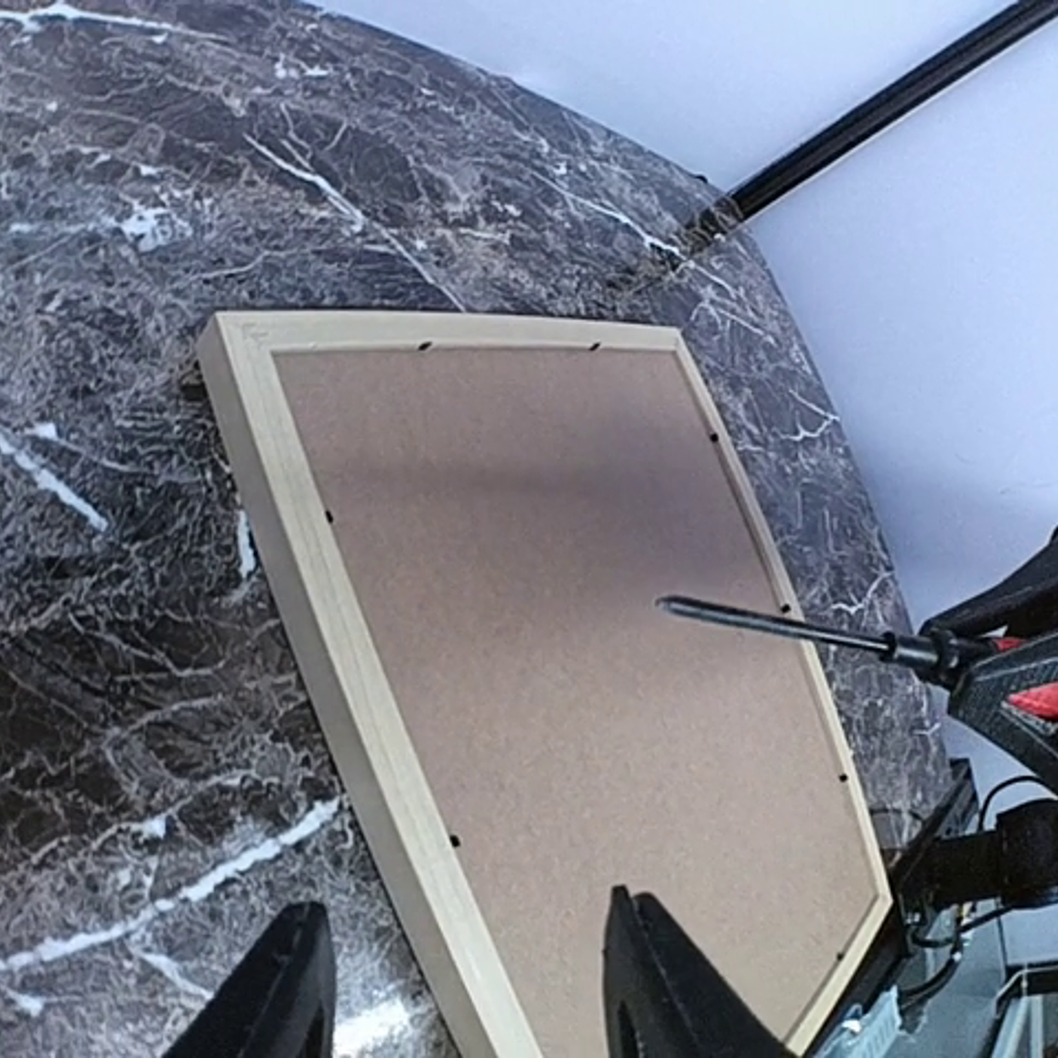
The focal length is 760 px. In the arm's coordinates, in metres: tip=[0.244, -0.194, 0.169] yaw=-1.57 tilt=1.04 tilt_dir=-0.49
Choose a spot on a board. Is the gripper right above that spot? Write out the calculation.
Board: at (479, 494)
Going straight down, the gripper lands at: (148, 884)
Gap right in the picture: about 0.119 m
Gap up in the picture: about 0.165 m
Picture right, in the arm's axes = (cos(yaw), sin(yaw)) = (cos(-1.57), sin(-1.57)) = (0.001, -1.000)
Picture up, in the arm's axes = (-sin(yaw), cos(yaw)) = (1.000, 0.001)
Move = gap right * picture right + gap up * picture up = 0.119 * (0.001, -1.000) + 0.165 * (1.000, 0.001) = (0.165, -0.119) m
New position = tip + move = (0.244, -0.194) + (0.165, -0.119) = (0.409, -0.313) m
Distance to move = sqrt(0.165^2 + (-0.119)^2) = 0.203 m
Lined up (within 0.02 m)? 0.203 >= 0.02, so no
